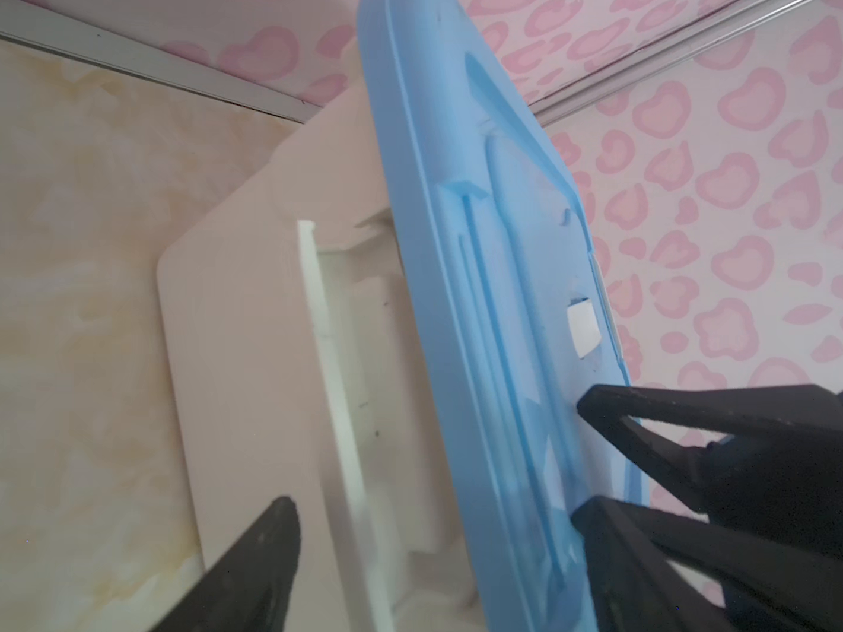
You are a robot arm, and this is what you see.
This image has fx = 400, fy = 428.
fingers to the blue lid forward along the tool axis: 17 millimeters
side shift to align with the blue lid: right 22 millimeters
